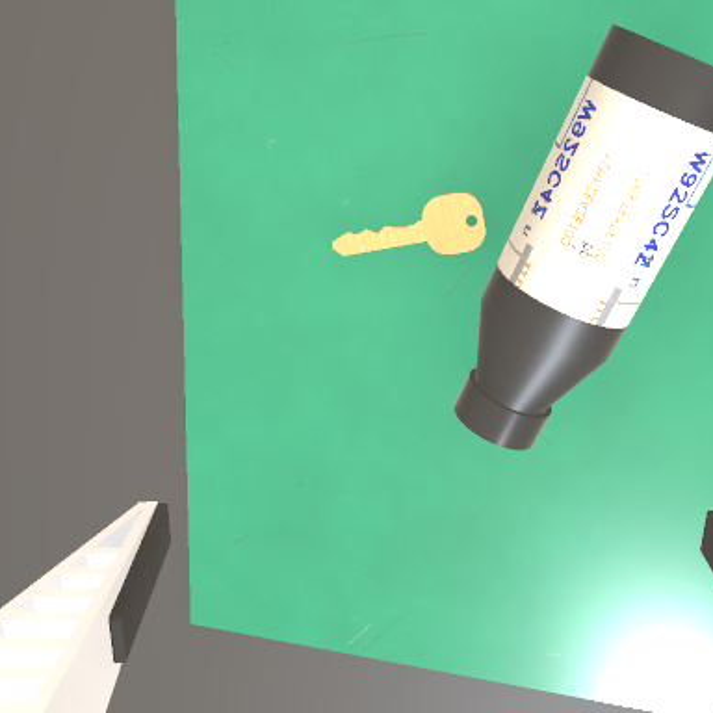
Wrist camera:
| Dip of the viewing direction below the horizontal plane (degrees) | 65 degrees |
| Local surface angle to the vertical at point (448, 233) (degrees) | 90 degrees |
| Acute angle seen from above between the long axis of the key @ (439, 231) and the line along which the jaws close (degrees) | 14 degrees |
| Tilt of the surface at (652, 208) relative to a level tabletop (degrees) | 24 degrees |
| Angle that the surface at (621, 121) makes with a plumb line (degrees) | 64 degrees |
